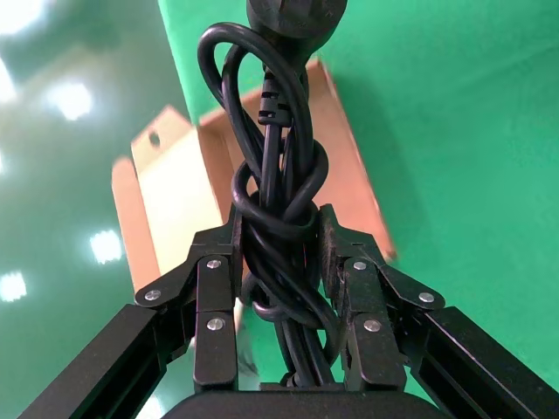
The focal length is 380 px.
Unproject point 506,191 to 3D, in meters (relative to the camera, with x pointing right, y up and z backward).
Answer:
(0.235, 0.019, -0.405)

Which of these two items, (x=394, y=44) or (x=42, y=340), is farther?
(x=42, y=340)

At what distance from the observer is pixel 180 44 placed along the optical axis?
0.579 m

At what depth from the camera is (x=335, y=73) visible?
478mm

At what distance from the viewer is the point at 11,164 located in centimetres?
181.4

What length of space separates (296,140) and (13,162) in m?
2.135

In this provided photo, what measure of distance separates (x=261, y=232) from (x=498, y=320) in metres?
0.353

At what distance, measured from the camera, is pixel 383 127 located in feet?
1.492

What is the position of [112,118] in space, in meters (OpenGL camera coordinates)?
(-0.705, 0.385, -1.567)

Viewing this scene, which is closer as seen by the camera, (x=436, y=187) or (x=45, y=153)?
(x=436, y=187)

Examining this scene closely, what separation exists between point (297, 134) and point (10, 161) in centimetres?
215.6

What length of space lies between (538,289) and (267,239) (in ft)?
1.174

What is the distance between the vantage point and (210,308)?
10.2 centimetres

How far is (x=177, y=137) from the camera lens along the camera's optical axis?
529 millimetres

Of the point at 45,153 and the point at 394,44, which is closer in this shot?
the point at 394,44

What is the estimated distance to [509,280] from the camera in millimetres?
398

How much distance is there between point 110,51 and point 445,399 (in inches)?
72.01

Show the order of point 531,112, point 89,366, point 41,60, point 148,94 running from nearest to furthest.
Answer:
point 89,366 < point 531,112 < point 148,94 < point 41,60

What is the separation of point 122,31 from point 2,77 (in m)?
0.831

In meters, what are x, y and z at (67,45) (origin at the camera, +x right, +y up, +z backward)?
(-0.976, 0.755, -1.699)

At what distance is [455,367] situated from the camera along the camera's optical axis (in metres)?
0.098

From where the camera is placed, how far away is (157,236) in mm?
568

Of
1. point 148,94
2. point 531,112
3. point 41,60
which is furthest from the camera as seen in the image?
point 41,60
